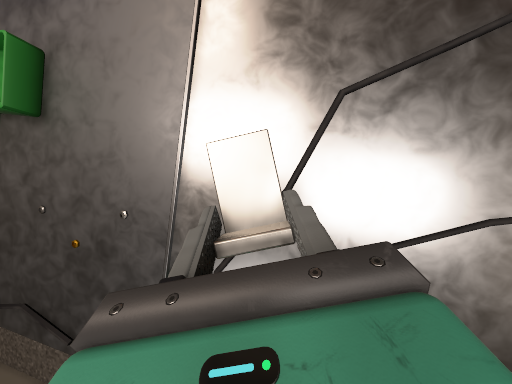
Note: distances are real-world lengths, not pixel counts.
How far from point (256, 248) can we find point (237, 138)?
91 millimetres

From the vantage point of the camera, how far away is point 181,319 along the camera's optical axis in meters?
0.062

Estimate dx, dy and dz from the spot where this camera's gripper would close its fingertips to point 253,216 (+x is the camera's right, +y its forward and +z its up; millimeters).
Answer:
(2, 2, -7)

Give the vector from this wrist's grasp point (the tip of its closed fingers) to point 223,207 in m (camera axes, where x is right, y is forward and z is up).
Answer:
(-0.024, 0.004, 0.001)

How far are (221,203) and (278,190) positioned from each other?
0.161ft

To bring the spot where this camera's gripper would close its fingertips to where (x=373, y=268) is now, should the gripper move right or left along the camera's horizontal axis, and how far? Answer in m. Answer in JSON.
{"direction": "right", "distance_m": 0.042}

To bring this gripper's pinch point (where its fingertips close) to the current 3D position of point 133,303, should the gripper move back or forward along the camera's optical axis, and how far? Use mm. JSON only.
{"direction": "back", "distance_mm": 92}

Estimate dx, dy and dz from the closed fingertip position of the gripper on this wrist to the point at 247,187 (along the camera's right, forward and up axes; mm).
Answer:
(-3, 2, 17)

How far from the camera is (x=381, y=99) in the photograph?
0.403 m

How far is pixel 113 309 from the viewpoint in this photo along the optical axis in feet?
0.232

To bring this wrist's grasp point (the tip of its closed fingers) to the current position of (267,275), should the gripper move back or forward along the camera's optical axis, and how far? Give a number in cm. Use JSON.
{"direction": "back", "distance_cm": 9.4}

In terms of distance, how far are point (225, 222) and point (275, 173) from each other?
0.192 feet

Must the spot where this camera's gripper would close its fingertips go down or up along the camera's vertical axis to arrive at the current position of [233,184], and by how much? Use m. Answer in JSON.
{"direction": "up", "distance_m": 0.020}

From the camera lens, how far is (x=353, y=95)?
413mm

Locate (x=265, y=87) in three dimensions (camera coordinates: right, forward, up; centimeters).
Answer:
(2.1, 44.9, 23.5)

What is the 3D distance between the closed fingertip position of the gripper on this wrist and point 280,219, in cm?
2.6

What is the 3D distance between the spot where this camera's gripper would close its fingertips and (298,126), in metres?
0.331

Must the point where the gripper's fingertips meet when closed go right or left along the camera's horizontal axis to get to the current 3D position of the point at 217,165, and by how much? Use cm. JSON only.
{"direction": "left", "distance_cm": 2.9}

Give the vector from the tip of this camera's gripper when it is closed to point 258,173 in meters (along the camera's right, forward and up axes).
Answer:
(0.006, 0.002, 0.029)

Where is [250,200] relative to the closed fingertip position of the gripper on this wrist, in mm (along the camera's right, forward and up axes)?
(-1, 2, 6)
